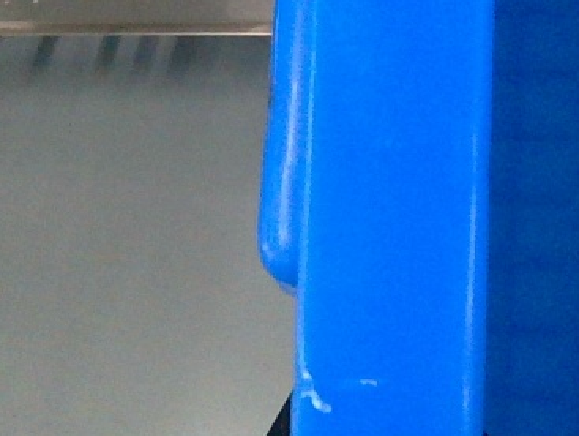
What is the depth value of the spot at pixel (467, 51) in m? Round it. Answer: Approximately 0.06 m
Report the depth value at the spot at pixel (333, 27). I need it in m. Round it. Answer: Approximately 0.06 m
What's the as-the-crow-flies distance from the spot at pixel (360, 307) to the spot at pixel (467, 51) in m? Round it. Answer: Approximately 0.03 m
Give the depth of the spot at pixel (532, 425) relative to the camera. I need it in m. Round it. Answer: Approximately 0.19 m
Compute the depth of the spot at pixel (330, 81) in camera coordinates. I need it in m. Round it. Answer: Approximately 0.06 m
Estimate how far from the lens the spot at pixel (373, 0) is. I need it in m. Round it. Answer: Approximately 0.06 m
